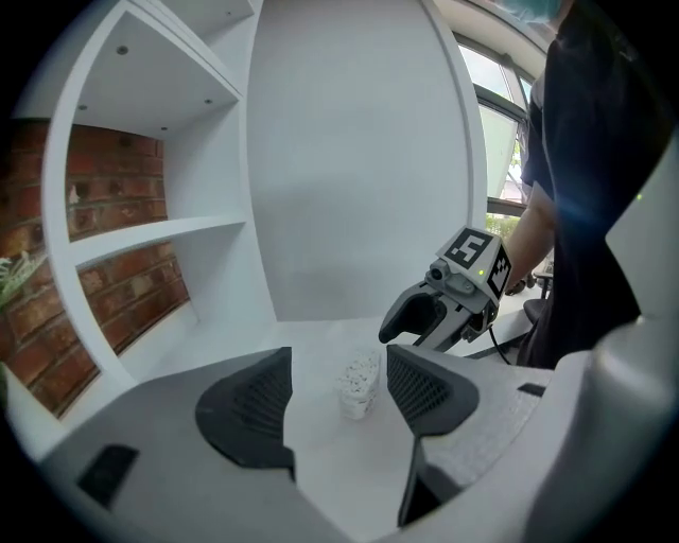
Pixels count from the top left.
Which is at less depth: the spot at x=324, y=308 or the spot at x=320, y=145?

The spot at x=320, y=145.

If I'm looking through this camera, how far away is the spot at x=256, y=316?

Around 333mm.

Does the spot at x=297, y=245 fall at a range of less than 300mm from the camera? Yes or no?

No.

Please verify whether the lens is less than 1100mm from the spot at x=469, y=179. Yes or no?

Yes.

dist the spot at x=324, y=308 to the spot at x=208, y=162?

Around 648mm.

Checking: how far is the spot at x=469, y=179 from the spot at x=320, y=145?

Around 627mm.

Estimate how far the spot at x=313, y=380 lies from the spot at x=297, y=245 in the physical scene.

Around 496mm.

